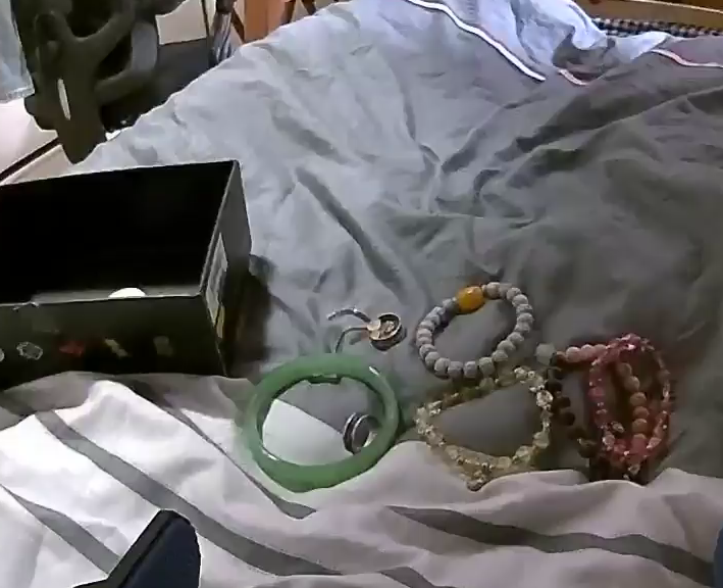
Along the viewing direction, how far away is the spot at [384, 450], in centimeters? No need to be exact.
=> Around 28 centimeters.
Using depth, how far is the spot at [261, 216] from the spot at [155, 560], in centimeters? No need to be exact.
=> Around 36 centimeters.
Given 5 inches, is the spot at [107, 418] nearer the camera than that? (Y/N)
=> N.
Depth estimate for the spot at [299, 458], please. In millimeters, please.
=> Around 282 millimeters.
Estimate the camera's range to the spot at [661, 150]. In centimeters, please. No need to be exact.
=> Around 42 centimeters.
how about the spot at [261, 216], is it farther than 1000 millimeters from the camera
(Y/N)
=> N.
